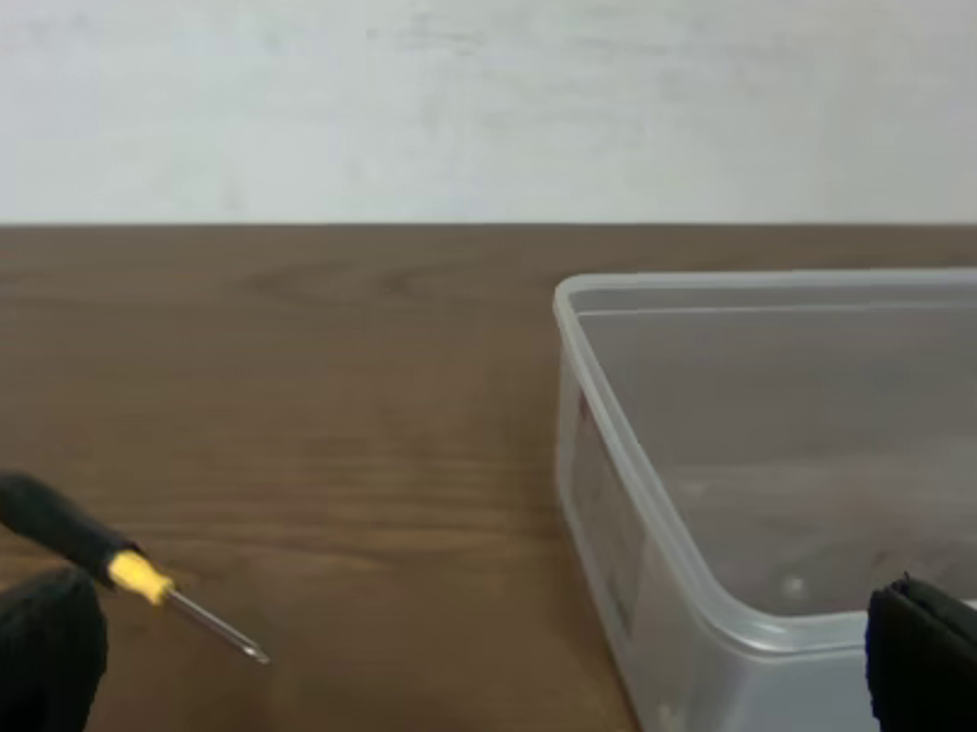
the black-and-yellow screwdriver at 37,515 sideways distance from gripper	Left by 7.1 inches
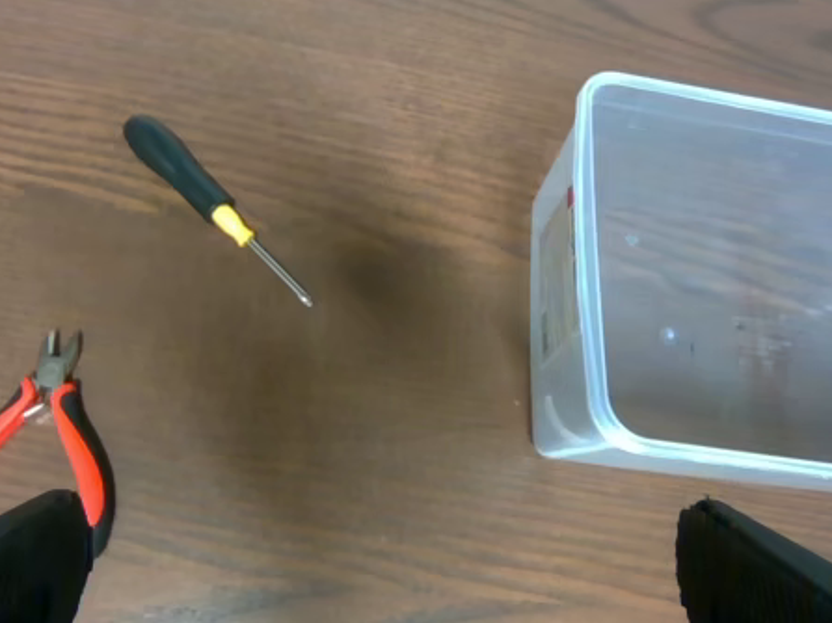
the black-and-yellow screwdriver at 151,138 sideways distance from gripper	Left by 5.3 inches
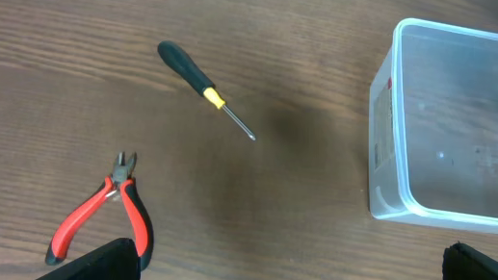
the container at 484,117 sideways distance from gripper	Right by 9.3 inches
